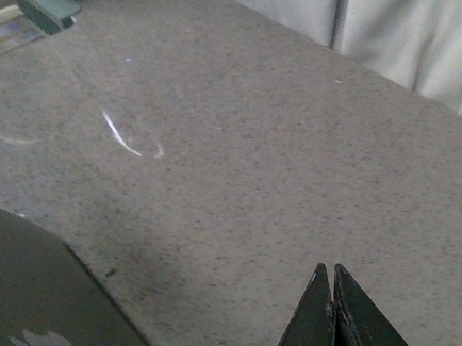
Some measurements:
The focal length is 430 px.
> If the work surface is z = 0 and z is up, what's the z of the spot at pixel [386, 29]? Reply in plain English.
The spot at pixel [386, 29] is 4.7 cm above the work surface.
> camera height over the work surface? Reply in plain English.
The camera is 29.6 cm above the work surface.
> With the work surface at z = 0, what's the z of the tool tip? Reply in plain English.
To bring its tips level with the work surface, the hand must descend 20.4 cm.
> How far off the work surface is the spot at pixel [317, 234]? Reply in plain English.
Measured up from the work surface, the spot at pixel [317, 234] is at 0.0 cm.
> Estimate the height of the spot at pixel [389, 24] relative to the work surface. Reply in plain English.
The spot at pixel [389, 24] is 5.4 cm above the work surface.
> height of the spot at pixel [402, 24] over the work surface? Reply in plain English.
Relative to the work surface, the height of the spot at pixel [402, 24] is 5.7 cm.
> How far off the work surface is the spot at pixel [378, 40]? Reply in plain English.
Relative to the work surface, the height of the spot at pixel [378, 40] is 3.3 cm.
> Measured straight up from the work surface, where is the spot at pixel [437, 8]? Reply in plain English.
The spot at pixel [437, 8] is 8.1 cm above the work surface.
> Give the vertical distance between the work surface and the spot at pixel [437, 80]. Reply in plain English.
Relative to the work surface, the height of the spot at pixel [437, 80] is 1.5 cm.
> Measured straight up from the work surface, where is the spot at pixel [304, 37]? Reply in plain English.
Measured up from the work surface, the spot at pixel [304, 37] is at 0.0 cm.
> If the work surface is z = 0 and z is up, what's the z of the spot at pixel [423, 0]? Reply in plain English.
Measured up from the work surface, the spot at pixel [423, 0] is at 8.6 cm.
